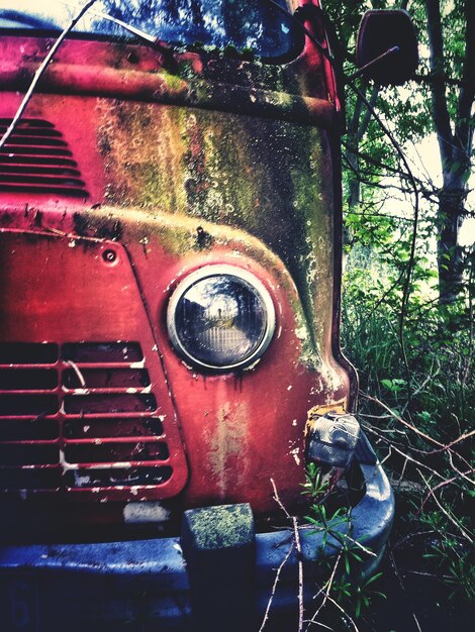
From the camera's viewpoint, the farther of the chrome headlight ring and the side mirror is the side mirror.
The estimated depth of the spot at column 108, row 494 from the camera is 1.13 m.
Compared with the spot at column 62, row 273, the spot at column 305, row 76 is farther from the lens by 0.21 m.
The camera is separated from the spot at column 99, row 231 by 1.15 m.
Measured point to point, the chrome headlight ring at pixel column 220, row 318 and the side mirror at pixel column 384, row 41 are 0.76 m apart.
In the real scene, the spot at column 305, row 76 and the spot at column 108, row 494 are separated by 0.95 m, point to point.
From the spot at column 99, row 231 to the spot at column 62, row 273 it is 0.10 m.
